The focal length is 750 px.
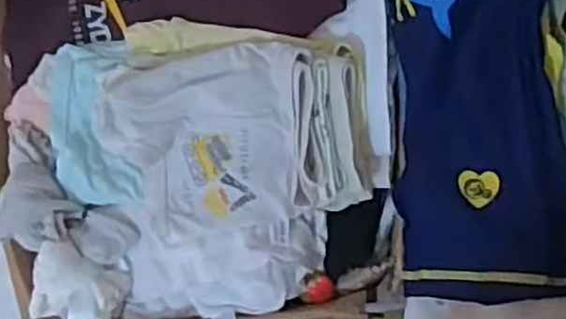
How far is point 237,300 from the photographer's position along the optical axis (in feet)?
2.06

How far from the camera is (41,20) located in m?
0.66

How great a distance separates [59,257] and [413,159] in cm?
31.3

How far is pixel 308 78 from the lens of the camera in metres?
0.57

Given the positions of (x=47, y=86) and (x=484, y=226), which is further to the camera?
(x=47, y=86)

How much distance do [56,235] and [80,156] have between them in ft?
0.23

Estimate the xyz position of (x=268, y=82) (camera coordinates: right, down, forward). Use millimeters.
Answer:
(-11, -62, 601)

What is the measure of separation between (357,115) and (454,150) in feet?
0.27

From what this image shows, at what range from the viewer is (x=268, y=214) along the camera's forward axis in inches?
24.21

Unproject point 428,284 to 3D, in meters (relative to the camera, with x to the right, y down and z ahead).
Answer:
(0.113, 0.097, 0.578)

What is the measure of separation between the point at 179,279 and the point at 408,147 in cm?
22.2

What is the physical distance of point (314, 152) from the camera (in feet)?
1.92

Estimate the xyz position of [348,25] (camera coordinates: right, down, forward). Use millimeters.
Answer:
(53, -107, 594)

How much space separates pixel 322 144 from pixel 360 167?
37 millimetres

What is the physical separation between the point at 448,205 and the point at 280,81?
0.17 metres

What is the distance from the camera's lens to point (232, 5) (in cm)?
61.8

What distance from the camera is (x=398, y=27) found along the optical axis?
0.58 meters

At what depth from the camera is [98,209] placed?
664 millimetres

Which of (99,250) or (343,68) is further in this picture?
(99,250)

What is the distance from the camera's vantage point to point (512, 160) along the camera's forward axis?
544 millimetres

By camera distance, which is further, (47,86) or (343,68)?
(47,86)
